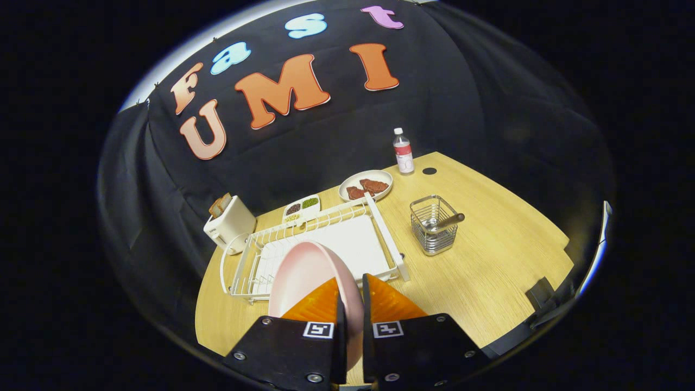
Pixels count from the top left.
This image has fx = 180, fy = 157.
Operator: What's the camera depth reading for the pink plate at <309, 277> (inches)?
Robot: 8 in
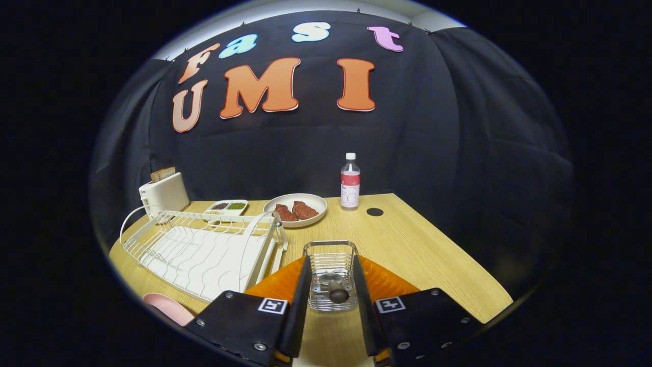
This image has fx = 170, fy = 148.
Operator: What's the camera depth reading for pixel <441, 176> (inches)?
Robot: 24 in
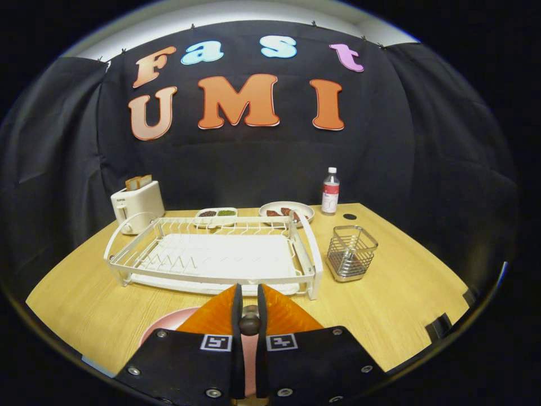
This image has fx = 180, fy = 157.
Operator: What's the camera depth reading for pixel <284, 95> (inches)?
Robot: 27 in
